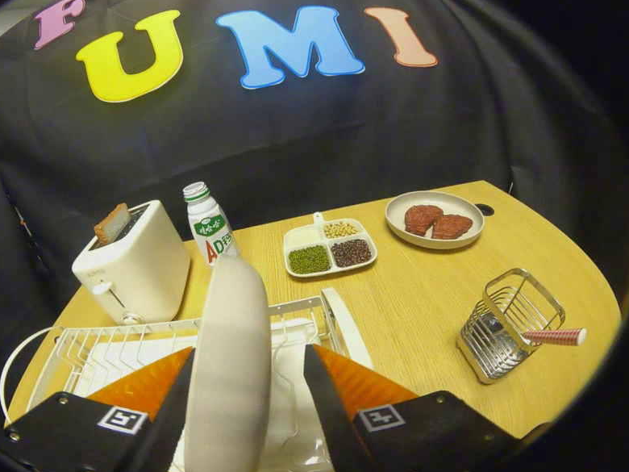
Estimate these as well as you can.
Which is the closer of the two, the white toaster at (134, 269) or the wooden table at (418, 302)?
The white toaster
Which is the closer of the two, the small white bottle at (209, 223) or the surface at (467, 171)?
The small white bottle at (209, 223)
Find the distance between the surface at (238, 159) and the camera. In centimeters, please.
~61.9 centimeters
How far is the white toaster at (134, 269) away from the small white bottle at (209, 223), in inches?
~4.9 inches
